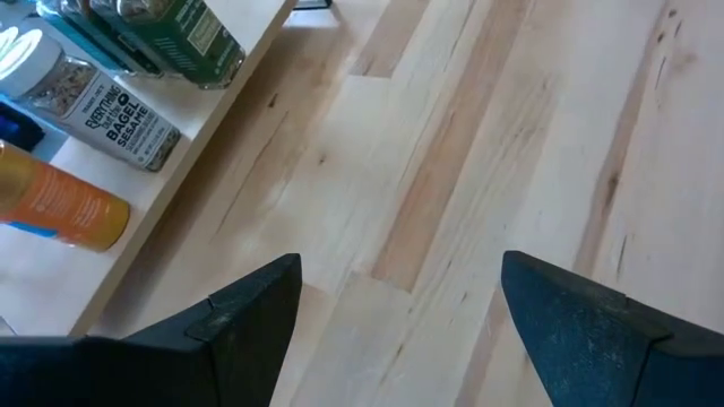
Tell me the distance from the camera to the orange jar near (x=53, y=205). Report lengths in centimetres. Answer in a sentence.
From where the picture was taken, the orange jar near (x=53, y=205) is about 23.9 cm away.
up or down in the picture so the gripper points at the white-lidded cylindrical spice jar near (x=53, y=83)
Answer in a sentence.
In the gripper's camera frame, the direction toward the white-lidded cylindrical spice jar near (x=53, y=83) is up.
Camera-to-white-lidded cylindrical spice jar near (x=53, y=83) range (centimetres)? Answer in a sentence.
The white-lidded cylindrical spice jar near (x=53, y=83) is at a depth of 22.9 cm.
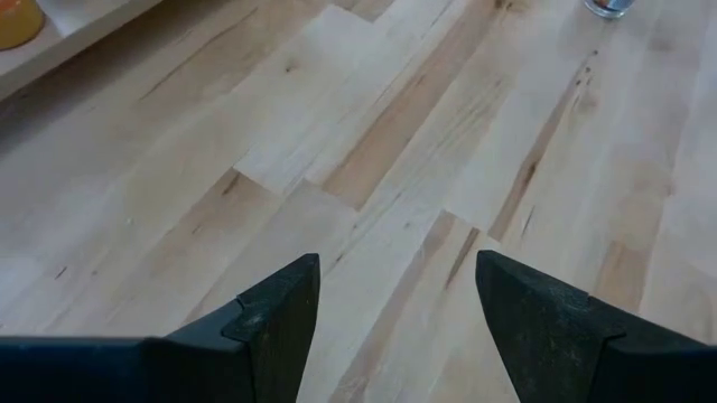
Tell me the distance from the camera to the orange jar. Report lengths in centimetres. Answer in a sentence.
From where the picture was taken, the orange jar is about 21.2 cm away.
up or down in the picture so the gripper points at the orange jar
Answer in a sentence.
In the gripper's camera frame, the direction toward the orange jar is up.
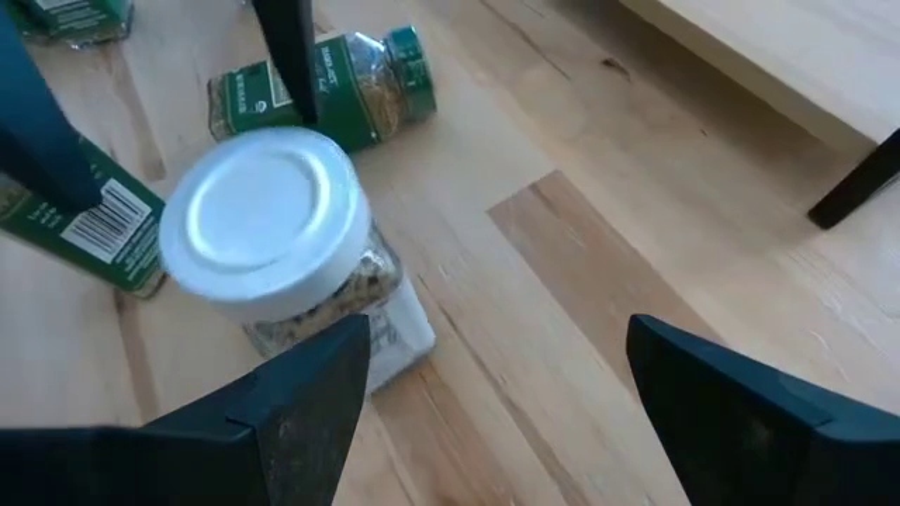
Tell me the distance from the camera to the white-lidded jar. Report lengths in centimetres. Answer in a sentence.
From where the picture was taken, the white-lidded jar is about 9.5 cm away.
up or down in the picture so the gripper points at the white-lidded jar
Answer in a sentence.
In the gripper's camera frame, the direction toward the white-lidded jar is up.
